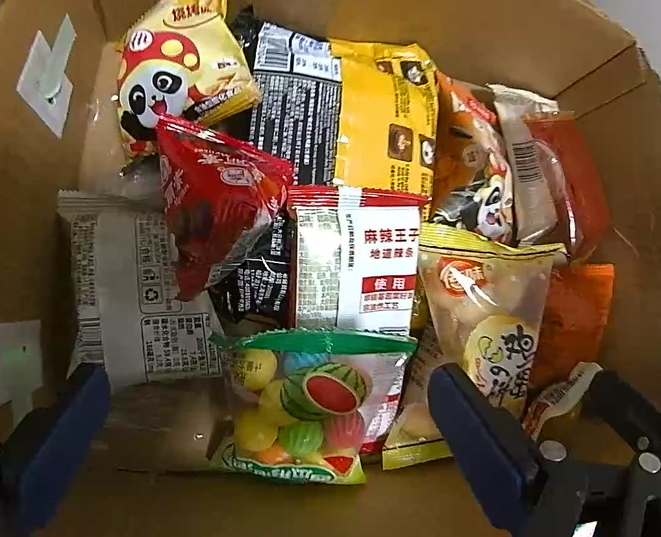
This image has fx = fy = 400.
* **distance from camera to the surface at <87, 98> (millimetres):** 161
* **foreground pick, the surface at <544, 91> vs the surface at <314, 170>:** surface at <314, 170>
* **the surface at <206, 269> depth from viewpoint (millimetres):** 125
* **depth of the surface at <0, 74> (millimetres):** 86
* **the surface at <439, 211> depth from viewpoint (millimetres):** 182
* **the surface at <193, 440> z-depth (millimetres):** 167
